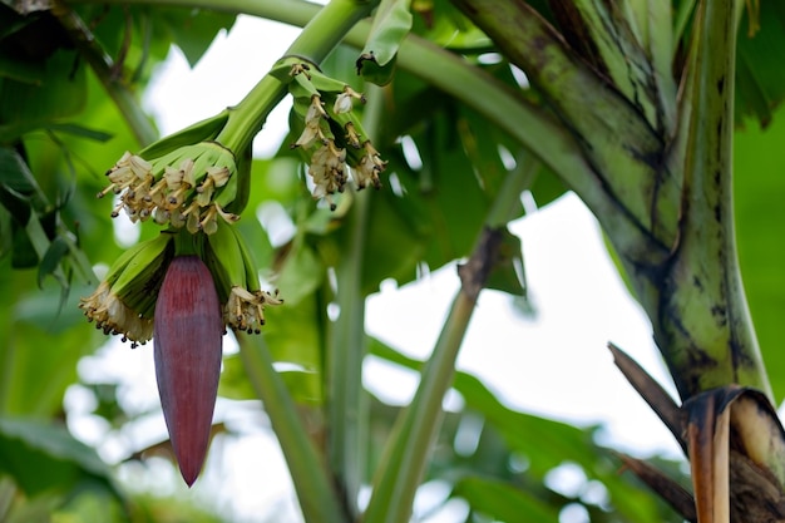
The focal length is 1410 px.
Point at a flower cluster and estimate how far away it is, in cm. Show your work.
Pixel: (176, 187)
Endpoints: (98, 193), (235, 186)
Span in the image = sqrt((235 - 98)**2 + (193 - 186)**2) = 137 px
Actual span ~ 12.4 cm
Distance = focal length * actual span / span in the image = 1410 * 12.4 / 137 = 127.6 cm
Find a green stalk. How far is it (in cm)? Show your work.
Pixel: (350, 345)
Endpoints: (354, 514), (365, 93)
Span in the image = sqrt((365 - 354)**2 + (514 - 93)**2) = 421 px
Actual span ~ 69.0 cm
Distance = focal length * actual span / span in the image = 1410 * 69.0 / 421 = 231.1 cm
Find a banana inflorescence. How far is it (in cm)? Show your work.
Pixel: (330, 132)
Endpoints: (300, 63), (358, 188)
Span in the image = sqrt((358 - 300)**2 + (188 - 63)**2) = 138 px
Actual span ~ 13.2 cm
Distance = focal length * actual span / span in the image = 1410 * 13.2 / 138 = 134.9 cm
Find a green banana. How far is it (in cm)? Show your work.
Pixel: (131, 291)
Endpoints: (107, 332), (163, 233)
Span in the image = sqrt((163 - 107)**2 + (332 - 233)**2) = 114 px
Actual span ~ 10.7 cm
Distance = focal length * actual span / span in the image = 1410 * 10.7 / 114 = 132.3 cm
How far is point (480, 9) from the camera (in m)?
1.71
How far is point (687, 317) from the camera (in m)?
1.62
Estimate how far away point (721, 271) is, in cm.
162.4
